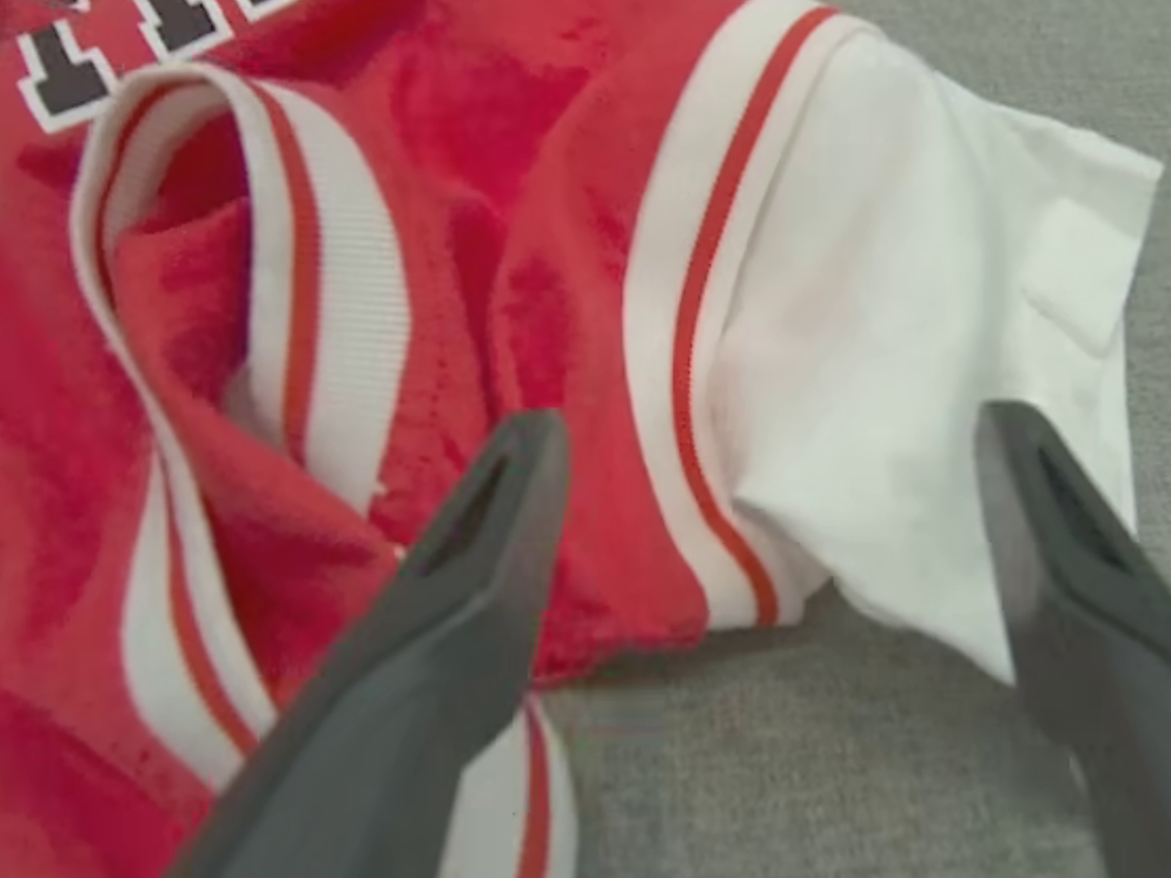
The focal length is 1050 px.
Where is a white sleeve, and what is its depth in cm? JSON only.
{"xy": [952, 222], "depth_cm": 15.1}
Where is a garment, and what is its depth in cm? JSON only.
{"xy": [24, 275], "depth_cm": 15.6}
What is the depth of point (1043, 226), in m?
0.19
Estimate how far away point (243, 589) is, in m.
0.12
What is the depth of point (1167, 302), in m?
0.20
